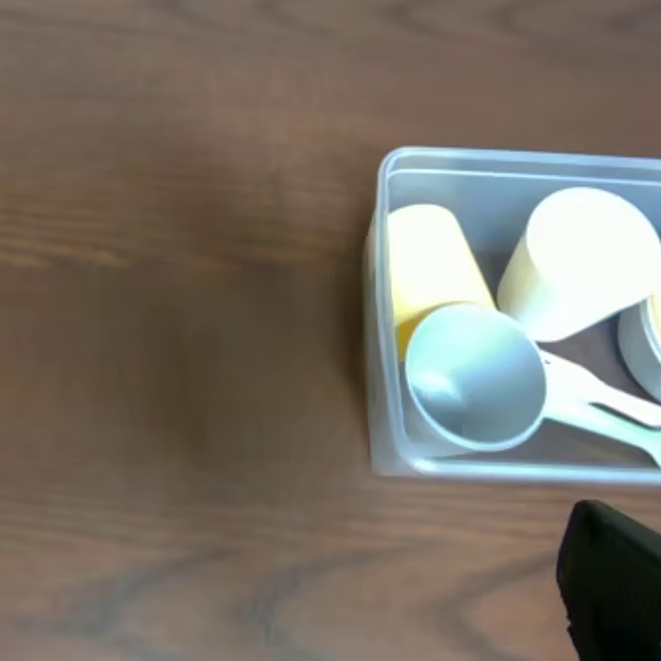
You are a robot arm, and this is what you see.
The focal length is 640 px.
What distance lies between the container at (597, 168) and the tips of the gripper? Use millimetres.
363
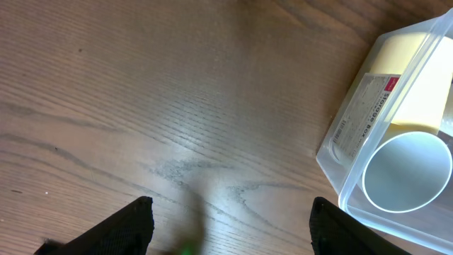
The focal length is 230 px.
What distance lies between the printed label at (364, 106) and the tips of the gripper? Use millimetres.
184
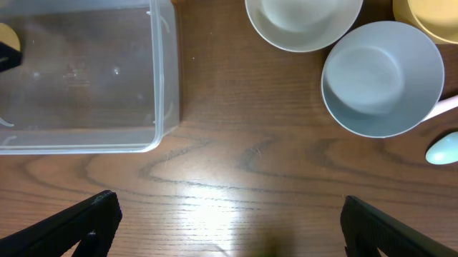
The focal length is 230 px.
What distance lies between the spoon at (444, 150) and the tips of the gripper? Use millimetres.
316
